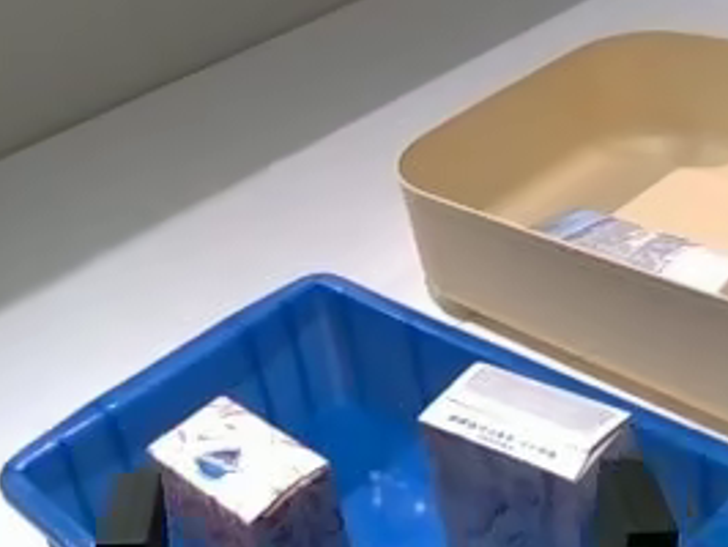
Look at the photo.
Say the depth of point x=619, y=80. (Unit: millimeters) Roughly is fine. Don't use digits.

six hundred seventy-four millimetres

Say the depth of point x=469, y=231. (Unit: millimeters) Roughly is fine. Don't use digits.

five hundred twenty-four millimetres

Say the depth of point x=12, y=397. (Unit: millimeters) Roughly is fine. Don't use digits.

six hundred one millimetres

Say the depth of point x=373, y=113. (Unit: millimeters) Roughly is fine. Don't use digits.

eight hundred nineteen millimetres

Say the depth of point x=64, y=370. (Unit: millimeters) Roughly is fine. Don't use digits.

six hundred fifteen millimetres

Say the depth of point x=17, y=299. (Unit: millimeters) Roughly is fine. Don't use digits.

six hundred eighty-three millimetres

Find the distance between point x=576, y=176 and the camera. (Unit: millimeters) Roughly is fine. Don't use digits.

six hundred fifty-four millimetres

